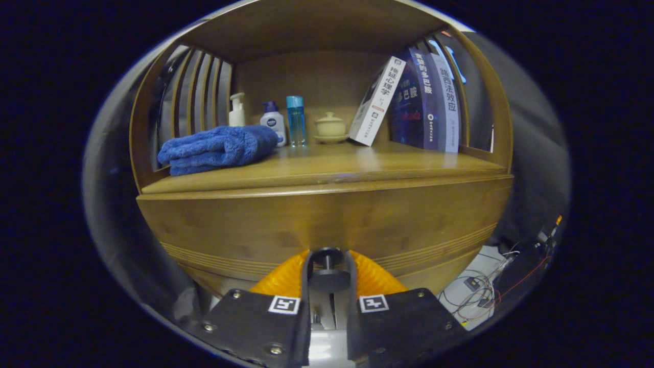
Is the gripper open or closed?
The gripper looks closed or nearly closed, with nothing visibly held in it.
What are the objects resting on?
A wooden cabinet shelf
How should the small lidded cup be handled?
Grip it gently and keep it upright so the lid doesn't fall off.
For this photo, is the tall bottle near 296,120 or the round dark drawer knob near 328,259 closer to the camera? Answer in a sentence.
The round dark drawer knob is nearer the lens.
